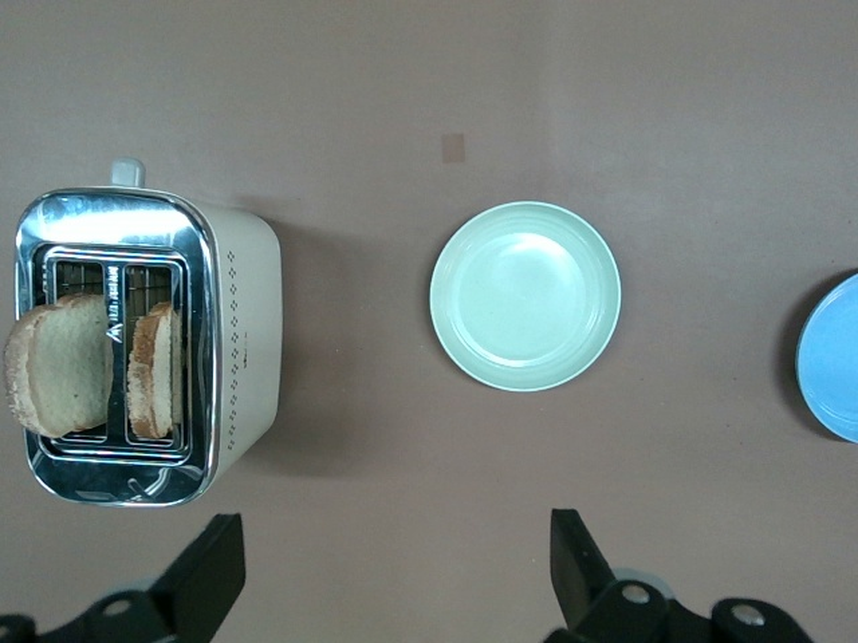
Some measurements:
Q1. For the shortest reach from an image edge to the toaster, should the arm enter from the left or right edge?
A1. left

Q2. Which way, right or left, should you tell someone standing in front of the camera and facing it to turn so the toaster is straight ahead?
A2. right

